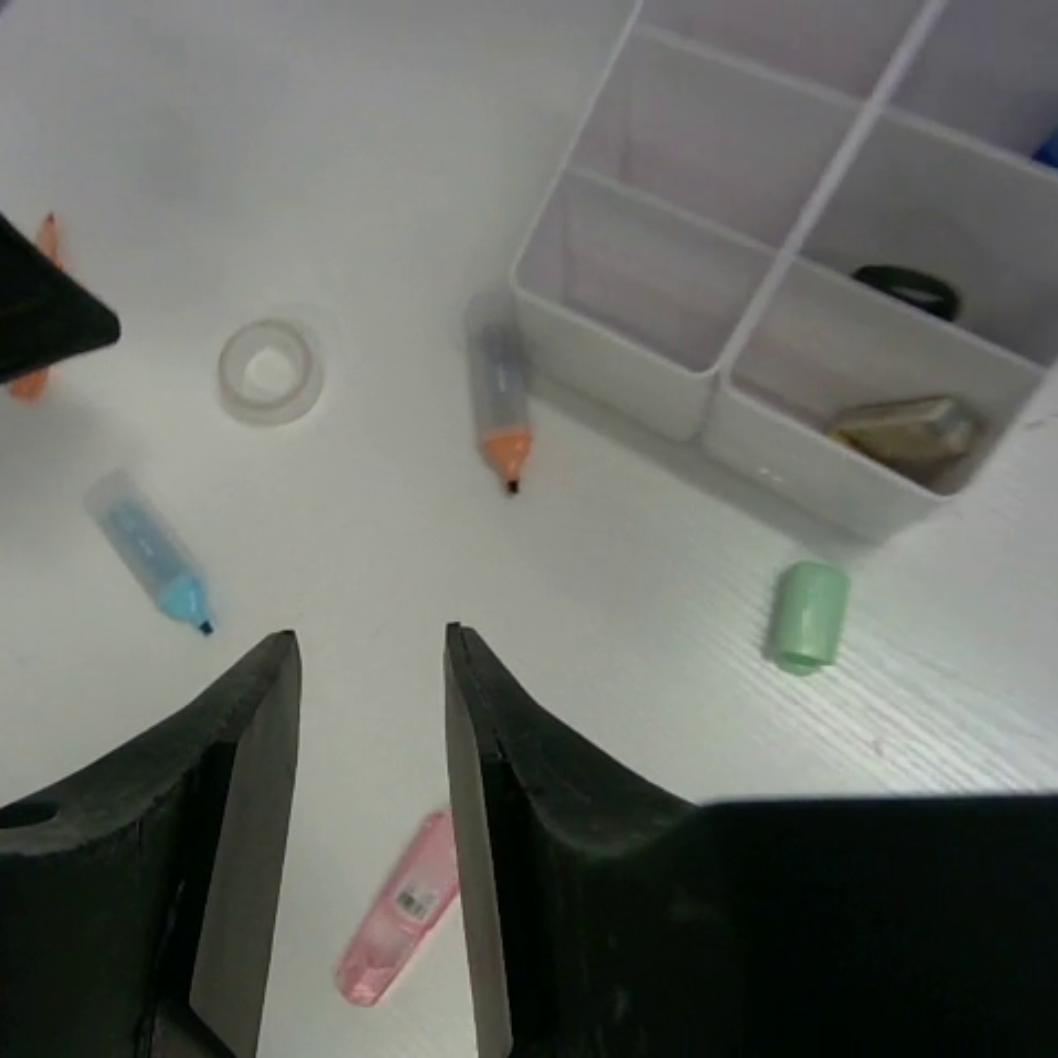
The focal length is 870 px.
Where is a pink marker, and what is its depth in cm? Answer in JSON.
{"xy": [424, 882], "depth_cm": 36.2}
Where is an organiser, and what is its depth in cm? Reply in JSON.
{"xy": [765, 148], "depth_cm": 34.1}
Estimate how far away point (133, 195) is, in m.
0.504
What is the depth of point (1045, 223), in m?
0.294
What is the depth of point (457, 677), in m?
0.118
